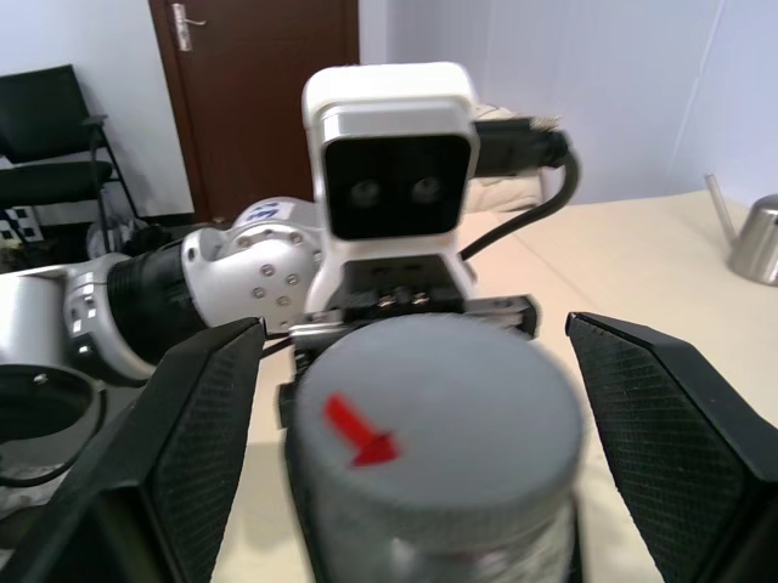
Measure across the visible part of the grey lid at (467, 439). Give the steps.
Actual size ≈ 5.0 cm
Endpoints: (303, 382), (573, 476)
Size in the image = √((573 − 303)² + (476 − 382)²) = 286 px
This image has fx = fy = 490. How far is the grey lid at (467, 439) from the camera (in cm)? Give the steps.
Distance = focal length × actual size / size in the image = 490 × 5.0 / 286 = 8.6 cm
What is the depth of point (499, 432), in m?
0.078
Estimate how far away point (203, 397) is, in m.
0.071
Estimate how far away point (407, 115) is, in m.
0.123
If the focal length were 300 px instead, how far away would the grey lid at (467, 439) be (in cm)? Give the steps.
Distance = focal length × actual size / size in the image = 300 × 5.0 / 286 = 5.2 cm
